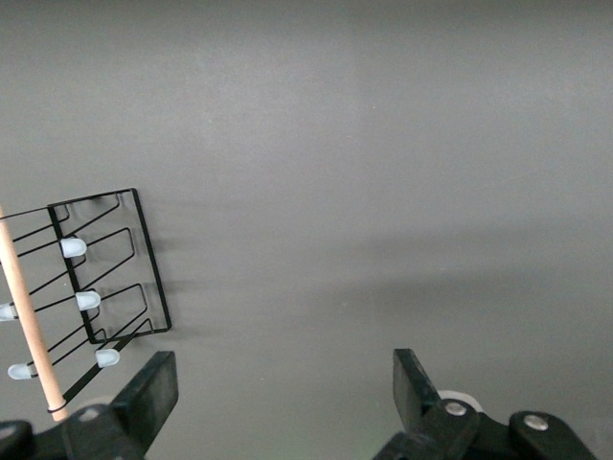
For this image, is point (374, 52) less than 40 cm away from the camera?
No
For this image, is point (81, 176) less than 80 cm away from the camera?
Yes
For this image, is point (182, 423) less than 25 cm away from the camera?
No
